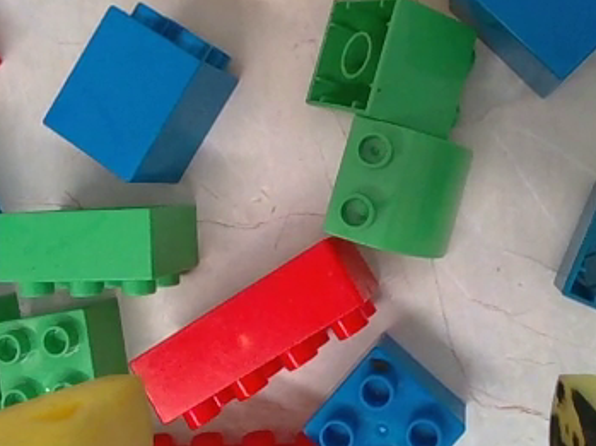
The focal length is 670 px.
Operator: If the blue brick near (390, 421) is towed to the left on screen, is it being pulled toward the longer green lego near (135, 250)?
Robot: yes
Operator: If someone viewed this photo upside down, would the longer green lego near (135, 250) look lower than the blue brick near (390, 421) to them?
Robot: yes
Operator: From the camera's spot, on which side of the small green lego near (45, 352) should I tell someone to look for the blue brick near (390, 421), right or left?
Robot: right
Operator: Shifting the longer green lego near (135, 250) which way, left or right in the camera view, would widen the horizontal gap between it and the small green lego near (45, 352)?
Robot: right
Operator: Which side of the photo, bottom or top, should a crop start from so that the blue brick near (390, 421) disappears before the longer green lego near (135, 250)?
Robot: bottom
